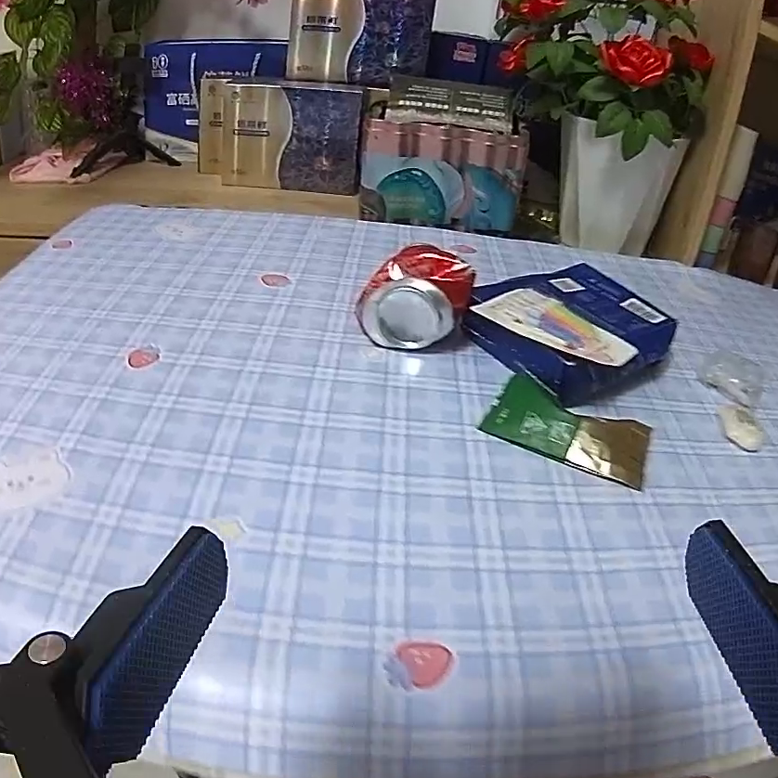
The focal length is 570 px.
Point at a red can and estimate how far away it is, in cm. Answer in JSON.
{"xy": [417, 297], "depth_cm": 40.5}
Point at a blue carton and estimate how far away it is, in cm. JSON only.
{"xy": [577, 381], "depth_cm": 39.1}
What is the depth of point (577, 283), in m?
0.506
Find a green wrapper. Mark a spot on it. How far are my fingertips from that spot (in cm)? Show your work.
Where the fingertips would meet: pixel (450, 512), depth ~ 13.1 cm
Green wrapper: pixel (607, 448), depth ~ 35.2 cm
Forward = object depth - fingertip depth = 35.2 - 13.1 = 22.1 cm
Right of the fingertips ~ 9.9 cm
Down from the fingertips ~ 2.0 cm
Distance = sqrt(forward**2 + right**2 + down**2) = sqrt(22.1**2 + 9.9**2 + 2.0**2) = 24.3 cm
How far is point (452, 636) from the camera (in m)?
0.241
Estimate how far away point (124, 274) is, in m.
0.475
